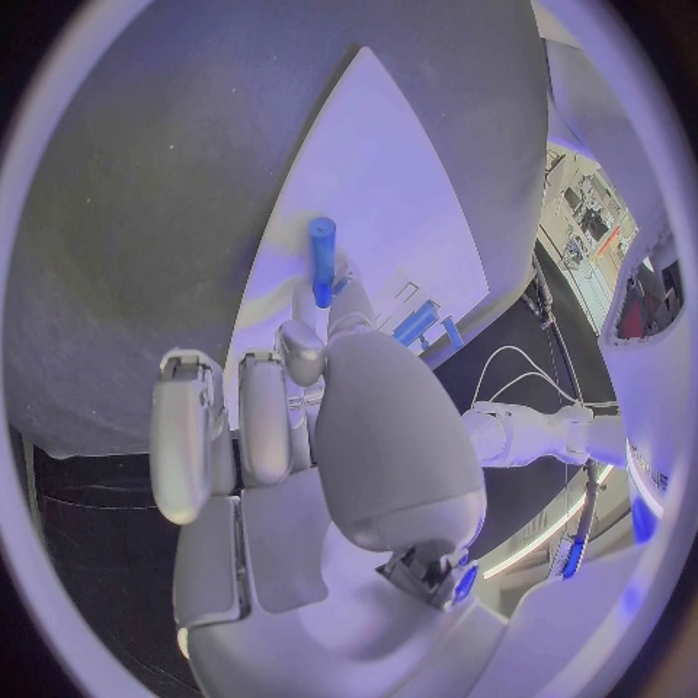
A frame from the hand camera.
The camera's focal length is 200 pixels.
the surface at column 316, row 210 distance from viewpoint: 9.1 cm
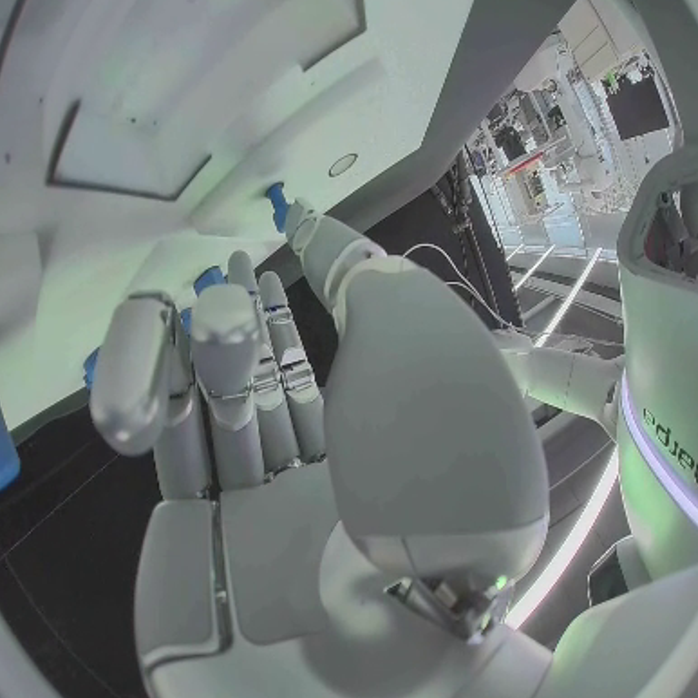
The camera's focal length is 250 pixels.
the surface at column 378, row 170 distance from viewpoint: 21.0 cm
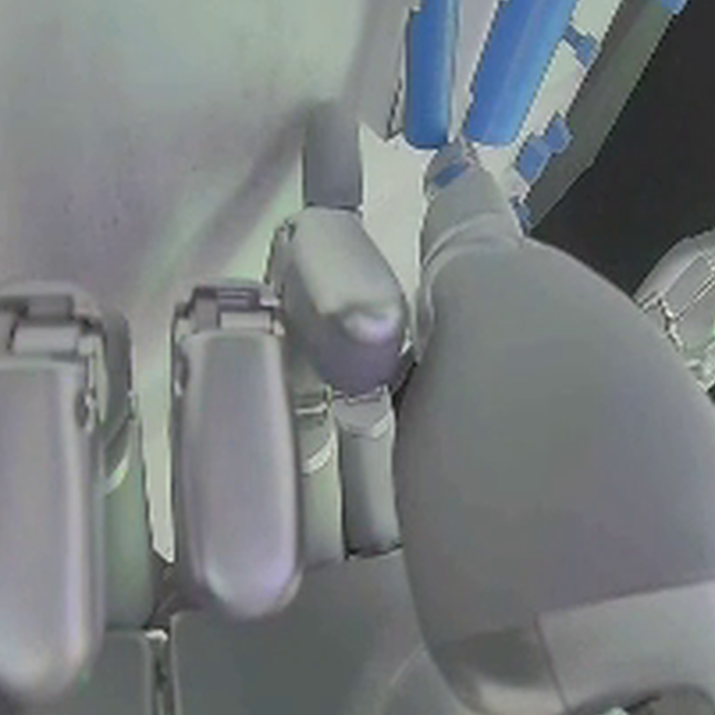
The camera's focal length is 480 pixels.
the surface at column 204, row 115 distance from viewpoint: 9.5 cm
